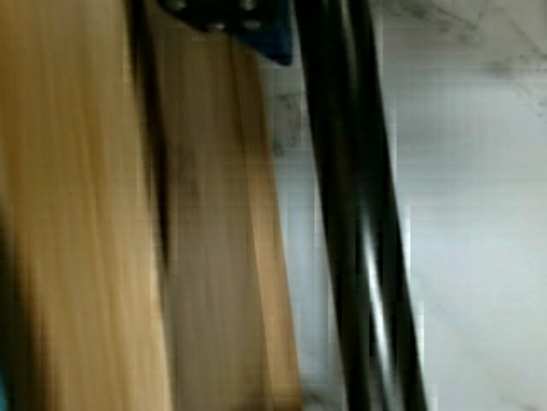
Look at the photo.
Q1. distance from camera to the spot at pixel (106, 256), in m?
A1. It's about 0.11 m away.

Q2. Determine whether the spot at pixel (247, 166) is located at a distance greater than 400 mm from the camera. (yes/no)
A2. No.

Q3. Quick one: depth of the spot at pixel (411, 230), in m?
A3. Its depth is about 0.22 m.

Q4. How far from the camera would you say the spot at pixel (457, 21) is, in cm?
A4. Close to 22 cm.

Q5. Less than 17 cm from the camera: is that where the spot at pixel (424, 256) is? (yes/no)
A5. No.

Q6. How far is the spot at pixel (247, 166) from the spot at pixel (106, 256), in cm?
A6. Close to 10 cm.

